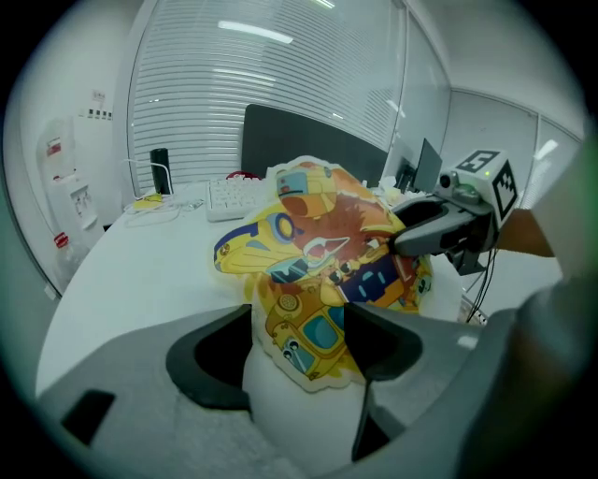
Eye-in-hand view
camera depth of the point at (214, 176) (cm) = 43
the point at (215, 159) depth (cm) = 41
range to the point at (192, 201) (cm) = 26
the point at (228, 154) distance from viewpoint (cm) = 42
the point at (362, 171) distance from viewpoint (cm) = 68
d(the point at (192, 201), the point at (170, 283)) (cm) = 22
estimated depth of the point at (305, 134) (cm) = 45
